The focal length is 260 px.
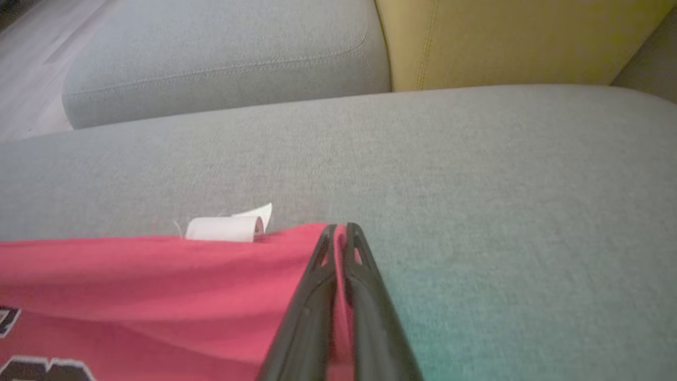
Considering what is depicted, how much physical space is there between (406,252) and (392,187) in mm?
51

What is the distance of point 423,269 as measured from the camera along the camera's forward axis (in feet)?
0.502

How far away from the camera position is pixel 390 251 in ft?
0.525

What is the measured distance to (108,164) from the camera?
234 mm

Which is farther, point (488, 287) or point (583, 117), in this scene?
point (583, 117)

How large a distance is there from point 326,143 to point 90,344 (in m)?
0.196

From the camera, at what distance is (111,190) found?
0.211m

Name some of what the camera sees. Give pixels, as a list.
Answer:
- small white tag (227, 227)

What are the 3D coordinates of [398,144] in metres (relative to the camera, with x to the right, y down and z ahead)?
(0.048, -0.055, 0.212)

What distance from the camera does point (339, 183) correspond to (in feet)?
0.629

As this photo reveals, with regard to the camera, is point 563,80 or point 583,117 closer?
point 583,117

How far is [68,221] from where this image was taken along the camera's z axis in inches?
7.73

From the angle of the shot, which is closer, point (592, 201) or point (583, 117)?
point (592, 201)

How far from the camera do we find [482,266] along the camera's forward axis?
151 millimetres

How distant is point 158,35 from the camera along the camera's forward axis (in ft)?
1.306

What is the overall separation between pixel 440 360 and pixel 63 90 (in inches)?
25.11

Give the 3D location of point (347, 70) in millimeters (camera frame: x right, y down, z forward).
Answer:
(13, -210, 386)

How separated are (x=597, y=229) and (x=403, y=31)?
12.74 inches
